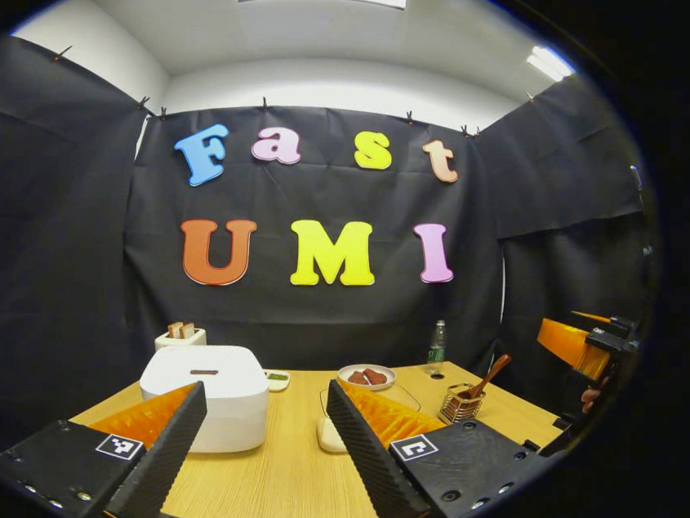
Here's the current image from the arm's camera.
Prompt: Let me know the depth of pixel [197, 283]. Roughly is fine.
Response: Looks like 35 inches.

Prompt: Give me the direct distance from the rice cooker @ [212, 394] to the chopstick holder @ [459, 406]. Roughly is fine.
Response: Estimated: 20 inches.

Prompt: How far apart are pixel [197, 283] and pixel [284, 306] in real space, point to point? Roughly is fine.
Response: Straight line: 14 inches.

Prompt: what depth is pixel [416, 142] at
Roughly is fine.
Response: The depth is 49 inches.

